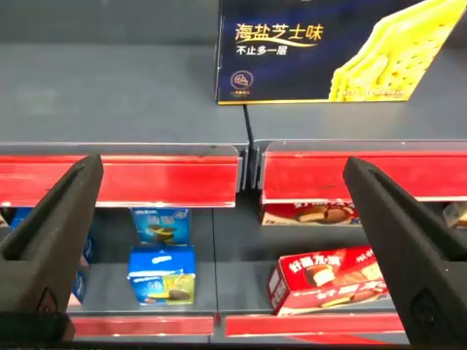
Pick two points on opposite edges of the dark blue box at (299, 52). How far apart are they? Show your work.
Physical size ≈ 16.0 cm
Endpoints: (217, 52), (438, 52)
Size in pixels = 438 − 217 = 221 px
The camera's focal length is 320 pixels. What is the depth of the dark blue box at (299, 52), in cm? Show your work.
Depth = focal length × physical size ÷ size in pixels = 320 × 16.0 ÷ 221 = 23.2 cm
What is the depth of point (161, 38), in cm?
32.3
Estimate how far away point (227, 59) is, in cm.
22.6
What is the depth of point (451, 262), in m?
0.077
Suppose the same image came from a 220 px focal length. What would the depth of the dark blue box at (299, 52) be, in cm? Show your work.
Depth = focal length × physical size ÷ size in pixels = 220 × 16.0 ÷ 221 = 15.9 cm
